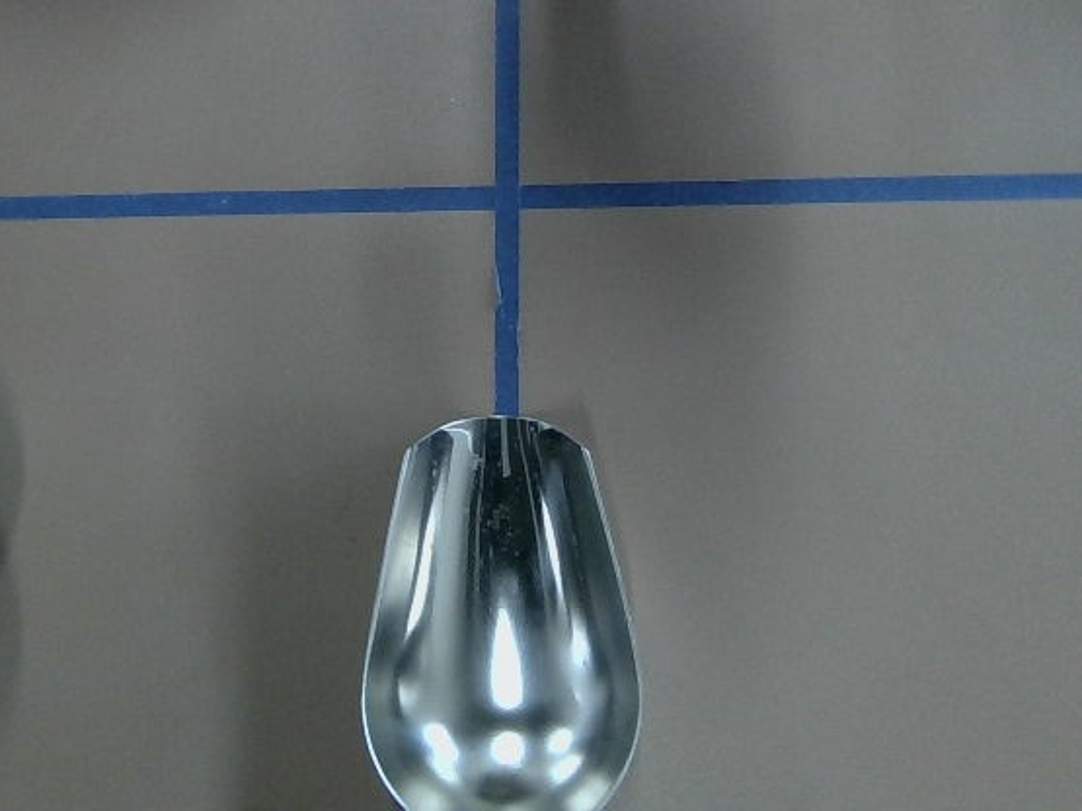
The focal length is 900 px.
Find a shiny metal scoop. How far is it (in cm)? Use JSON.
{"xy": [502, 702], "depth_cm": 32.4}
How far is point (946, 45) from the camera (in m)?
0.362
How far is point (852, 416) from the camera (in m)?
0.354
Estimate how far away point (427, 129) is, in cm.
37.5
